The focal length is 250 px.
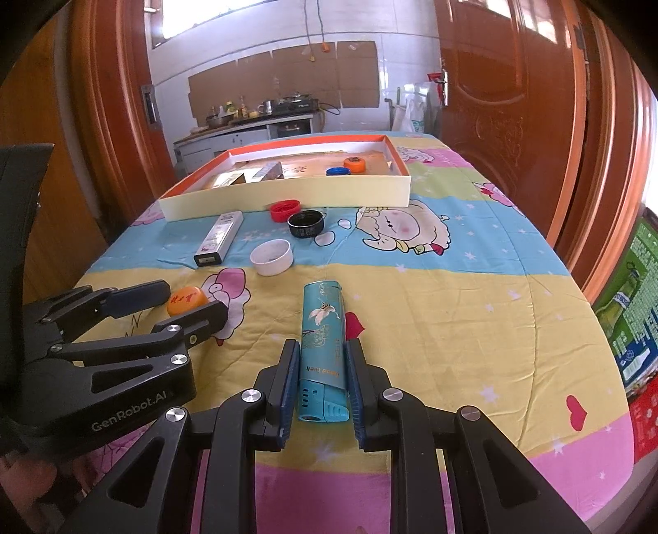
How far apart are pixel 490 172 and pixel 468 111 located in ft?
0.94

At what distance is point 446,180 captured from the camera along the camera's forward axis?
0.966ft

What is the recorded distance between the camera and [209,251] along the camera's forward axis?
19.2cm

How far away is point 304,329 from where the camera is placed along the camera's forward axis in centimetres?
13.0

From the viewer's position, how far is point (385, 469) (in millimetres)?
80

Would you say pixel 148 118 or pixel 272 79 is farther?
pixel 272 79

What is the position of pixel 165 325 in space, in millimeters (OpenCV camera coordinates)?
(-77, 21, 105)

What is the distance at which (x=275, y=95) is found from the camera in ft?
5.89

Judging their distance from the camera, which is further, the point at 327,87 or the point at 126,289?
the point at 327,87

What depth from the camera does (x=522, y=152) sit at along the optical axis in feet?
1.44

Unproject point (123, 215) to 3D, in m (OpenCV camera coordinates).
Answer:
(-0.343, -0.112, 0.322)

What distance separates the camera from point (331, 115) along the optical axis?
1854 millimetres

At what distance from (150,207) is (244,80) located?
88.00 inches

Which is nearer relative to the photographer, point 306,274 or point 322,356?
point 322,356

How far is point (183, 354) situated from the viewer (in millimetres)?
86

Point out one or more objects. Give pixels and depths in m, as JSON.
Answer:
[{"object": "teal rectangular lighter-shaped box", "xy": [322, 328], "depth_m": 0.125}]

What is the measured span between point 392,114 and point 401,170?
6.763 ft

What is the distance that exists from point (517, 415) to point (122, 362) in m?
0.18
